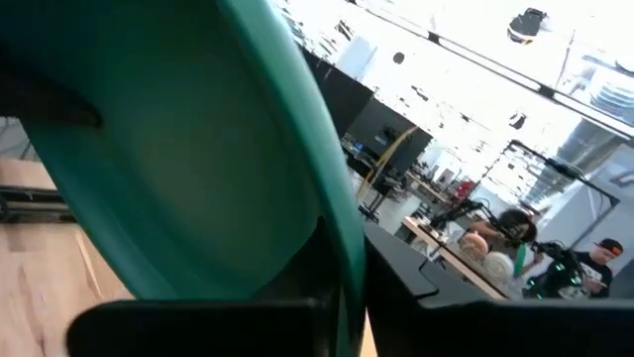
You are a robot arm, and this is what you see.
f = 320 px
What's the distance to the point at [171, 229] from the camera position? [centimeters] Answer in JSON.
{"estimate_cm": 17.8}
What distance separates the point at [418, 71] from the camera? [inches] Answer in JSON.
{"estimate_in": 163.8}
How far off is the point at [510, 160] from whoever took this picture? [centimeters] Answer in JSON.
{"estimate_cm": 332.1}
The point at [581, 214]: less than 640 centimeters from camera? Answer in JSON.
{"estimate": true}
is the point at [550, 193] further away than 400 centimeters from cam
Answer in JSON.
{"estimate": false}
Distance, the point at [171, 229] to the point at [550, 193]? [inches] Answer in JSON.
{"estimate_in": 148.1}
